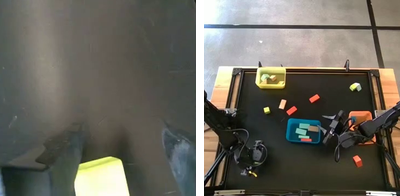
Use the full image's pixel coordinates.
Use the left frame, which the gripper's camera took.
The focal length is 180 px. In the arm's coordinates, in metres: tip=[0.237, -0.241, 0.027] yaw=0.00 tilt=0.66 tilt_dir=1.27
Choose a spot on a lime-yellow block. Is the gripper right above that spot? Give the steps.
Lime-yellow block: pixel (102, 175)
Where the gripper would land: (111, 135)
Gap right in the image: about -0.012 m
Gap up in the image: about -0.026 m
Image right, in the arm's axes = (cos(yaw), sin(yaw)) = (cos(0.00), sin(0.00)) = (1.000, 0.000)
Image up, in the arm's axes = (-sin(yaw), cos(yaw)) = (0.000, 1.000)
Move = gap right * image right + gap up * image up = -0.012 * (1.000, 0.000) + (-0.026) * (0.000, 1.000) = (-0.012, -0.026) m
Goal = tip + move = (0.237, -0.241) + (-0.012, -0.026) = (0.225, -0.267) m
Length of the move = sqrt((-0.012)^2 + (-0.026)^2) = 0.029 m
Lined up (within 0.02 m)? 0.029 >= 0.02, so no
